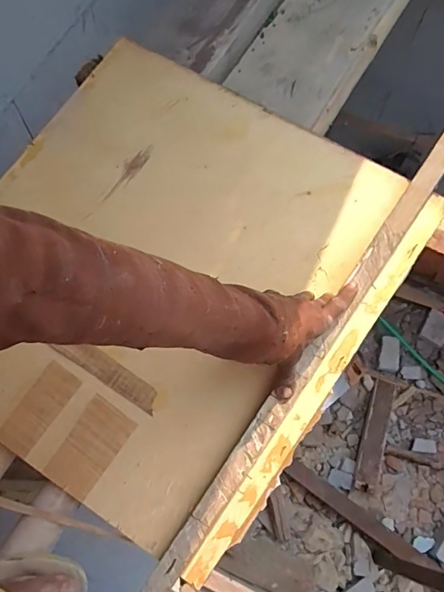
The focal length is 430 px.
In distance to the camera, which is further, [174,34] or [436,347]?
[436,347]

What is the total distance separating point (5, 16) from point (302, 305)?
0.726 metres

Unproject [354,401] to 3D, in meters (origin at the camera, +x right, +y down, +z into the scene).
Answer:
(0.748, 0.607, 2.400)

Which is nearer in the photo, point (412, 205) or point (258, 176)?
point (412, 205)

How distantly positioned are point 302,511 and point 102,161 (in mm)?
2035

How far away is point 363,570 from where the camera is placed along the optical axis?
200.9 centimetres

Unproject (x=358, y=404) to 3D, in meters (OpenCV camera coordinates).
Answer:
(0.769, 0.616, 2.388)

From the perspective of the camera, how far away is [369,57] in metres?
0.836

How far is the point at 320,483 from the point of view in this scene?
7.109 ft

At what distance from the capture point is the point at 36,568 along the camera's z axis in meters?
0.461

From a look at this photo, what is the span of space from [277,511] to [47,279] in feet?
7.201

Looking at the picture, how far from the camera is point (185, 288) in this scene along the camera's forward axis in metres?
0.322

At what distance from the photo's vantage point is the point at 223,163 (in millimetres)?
637

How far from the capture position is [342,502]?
83.44 inches

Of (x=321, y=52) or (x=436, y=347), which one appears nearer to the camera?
(x=321, y=52)

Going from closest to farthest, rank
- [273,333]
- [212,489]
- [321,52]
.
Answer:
[273,333] → [212,489] → [321,52]

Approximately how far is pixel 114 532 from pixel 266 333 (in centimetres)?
32.5

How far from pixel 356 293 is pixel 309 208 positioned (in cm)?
14.6

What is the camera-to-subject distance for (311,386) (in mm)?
531

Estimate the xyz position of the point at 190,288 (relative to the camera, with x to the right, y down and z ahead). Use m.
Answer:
(-0.024, -0.005, 0.328)

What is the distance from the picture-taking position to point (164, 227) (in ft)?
2.003

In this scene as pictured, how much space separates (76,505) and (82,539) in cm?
65.0

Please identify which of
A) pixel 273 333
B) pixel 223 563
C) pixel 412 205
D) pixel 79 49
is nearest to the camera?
pixel 273 333
